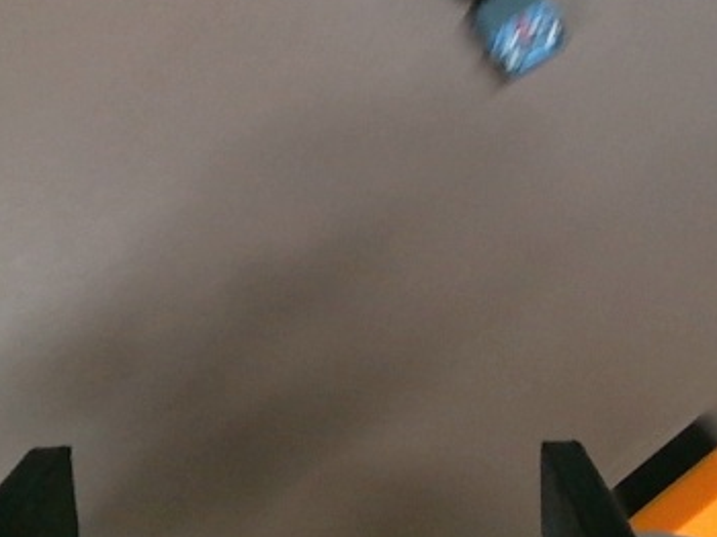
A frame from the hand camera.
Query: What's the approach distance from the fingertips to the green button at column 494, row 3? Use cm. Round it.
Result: 24
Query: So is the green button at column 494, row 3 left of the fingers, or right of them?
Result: right
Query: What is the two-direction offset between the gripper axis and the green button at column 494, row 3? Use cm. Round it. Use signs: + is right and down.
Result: (8, -11)
